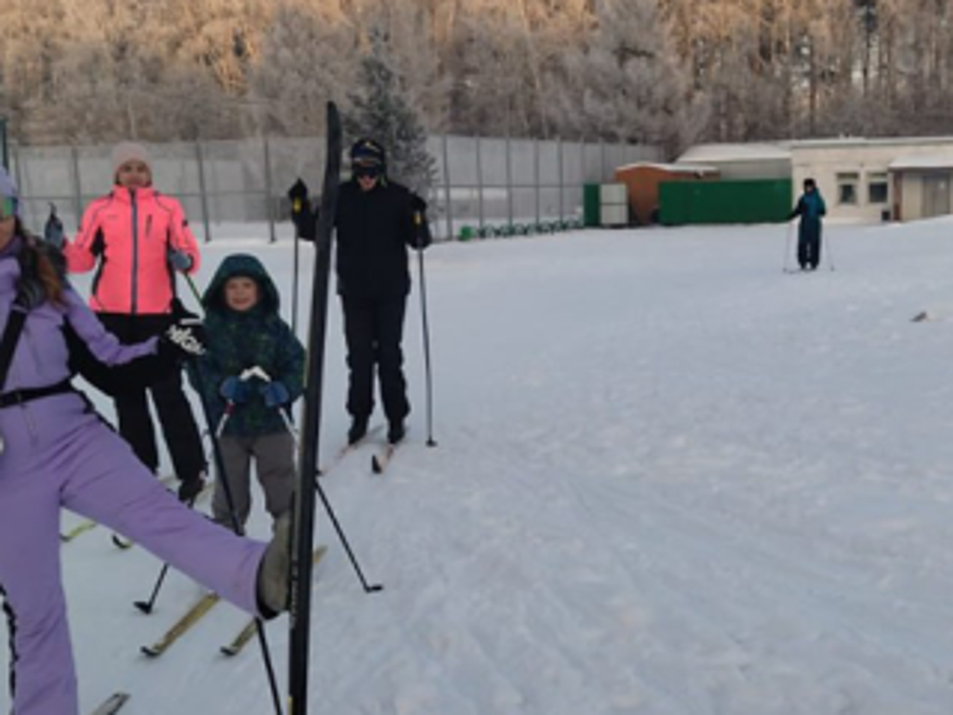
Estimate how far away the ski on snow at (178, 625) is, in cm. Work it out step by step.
Edges: (145, 656), (216, 595)
True size: about 40.2 cm
Size in the image = sqrt((216 - 145)^2 + (656 - 595)^2) = 94 px
Focal length: about 1130 px
Distance from the camera = focal length * true size / size in the image = 1130 * 40.2 / 94 = 483.3 cm
